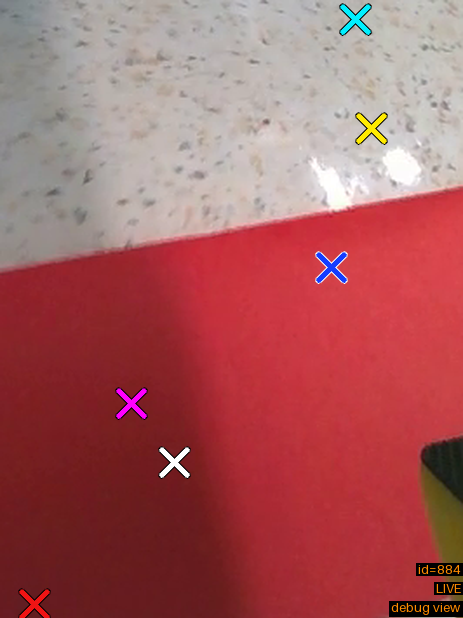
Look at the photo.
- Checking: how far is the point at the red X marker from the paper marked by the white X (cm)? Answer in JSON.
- {"value_cm": 4.1}
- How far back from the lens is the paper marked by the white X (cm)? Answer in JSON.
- {"value_cm": 16.2}
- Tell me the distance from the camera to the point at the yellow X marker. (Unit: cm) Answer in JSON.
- {"value_cm": 19.9}
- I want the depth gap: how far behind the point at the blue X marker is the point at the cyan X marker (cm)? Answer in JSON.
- {"value_cm": 2.9}
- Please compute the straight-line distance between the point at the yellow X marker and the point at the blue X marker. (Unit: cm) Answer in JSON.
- {"value_cm": 4.8}
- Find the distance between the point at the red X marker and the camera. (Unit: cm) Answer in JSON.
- {"value_cm": 14.9}
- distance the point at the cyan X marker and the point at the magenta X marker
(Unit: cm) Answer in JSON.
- {"value_cm": 14.1}
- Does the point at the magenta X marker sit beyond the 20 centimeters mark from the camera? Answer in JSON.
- {"value": false}
